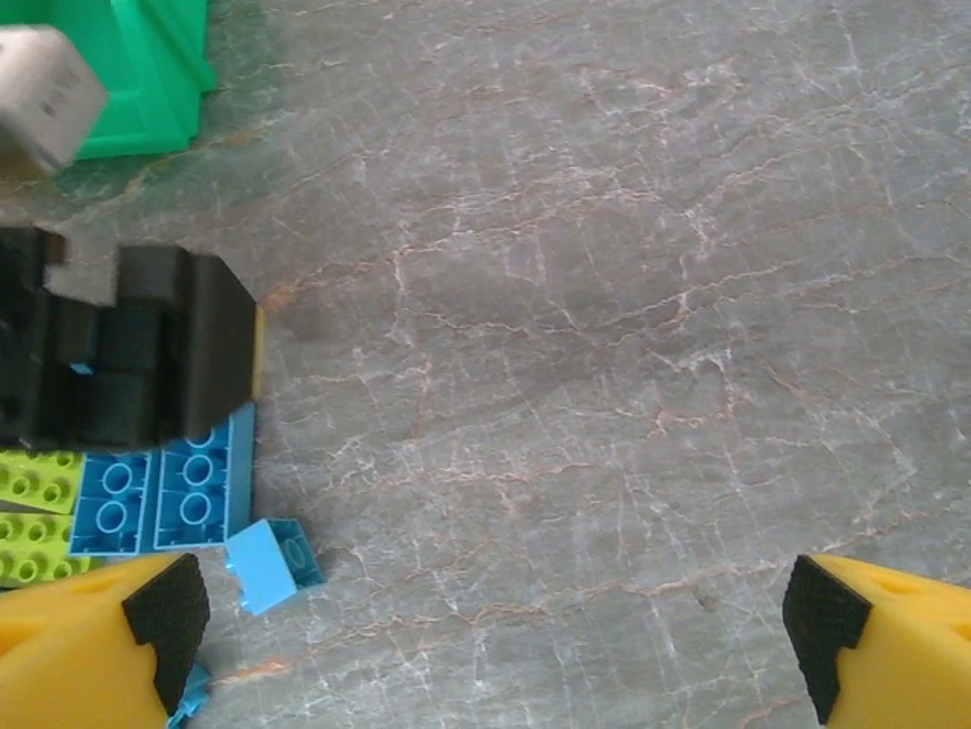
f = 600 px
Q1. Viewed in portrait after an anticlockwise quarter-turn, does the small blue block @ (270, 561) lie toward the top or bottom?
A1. Bottom

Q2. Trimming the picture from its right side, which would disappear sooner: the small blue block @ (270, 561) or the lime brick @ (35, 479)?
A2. The small blue block

